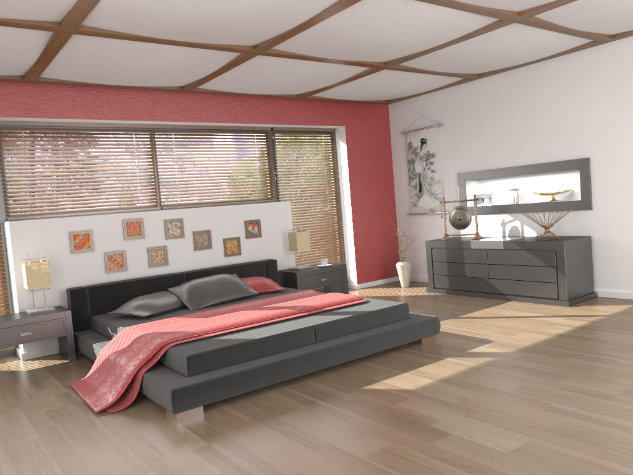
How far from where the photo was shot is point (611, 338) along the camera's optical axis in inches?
155

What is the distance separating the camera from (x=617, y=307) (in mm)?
4899

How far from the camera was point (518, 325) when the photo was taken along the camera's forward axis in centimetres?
452

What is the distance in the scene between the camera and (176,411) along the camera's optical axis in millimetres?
2995

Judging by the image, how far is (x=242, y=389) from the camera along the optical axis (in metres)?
3.23

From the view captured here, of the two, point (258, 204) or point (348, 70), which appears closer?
point (348, 70)

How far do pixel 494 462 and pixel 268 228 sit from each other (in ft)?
14.0

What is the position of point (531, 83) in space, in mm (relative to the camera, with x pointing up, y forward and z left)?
(1620, 5758, -2263)

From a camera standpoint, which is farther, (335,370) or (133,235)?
(133,235)

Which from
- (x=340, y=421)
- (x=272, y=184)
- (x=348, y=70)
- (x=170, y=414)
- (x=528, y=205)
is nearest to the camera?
(x=340, y=421)

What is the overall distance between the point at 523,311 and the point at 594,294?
89 cm

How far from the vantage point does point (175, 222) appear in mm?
5547

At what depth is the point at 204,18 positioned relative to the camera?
3357 mm

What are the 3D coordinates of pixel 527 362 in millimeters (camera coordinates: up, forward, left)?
(-808, 3554, -1369)

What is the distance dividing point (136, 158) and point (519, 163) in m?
4.08

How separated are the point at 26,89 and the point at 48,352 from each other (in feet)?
7.63

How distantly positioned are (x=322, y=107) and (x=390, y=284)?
8.07 feet

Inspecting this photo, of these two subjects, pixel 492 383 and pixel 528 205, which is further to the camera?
pixel 528 205

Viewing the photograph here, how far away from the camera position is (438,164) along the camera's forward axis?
6843 mm

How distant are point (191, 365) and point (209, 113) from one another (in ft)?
11.2

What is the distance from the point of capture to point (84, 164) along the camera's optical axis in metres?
5.36

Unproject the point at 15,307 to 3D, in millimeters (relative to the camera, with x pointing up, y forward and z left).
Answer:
(-619, 4840, 2655)

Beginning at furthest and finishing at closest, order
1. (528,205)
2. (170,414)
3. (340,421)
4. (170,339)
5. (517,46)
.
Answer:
(528,205)
(517,46)
(170,339)
(170,414)
(340,421)
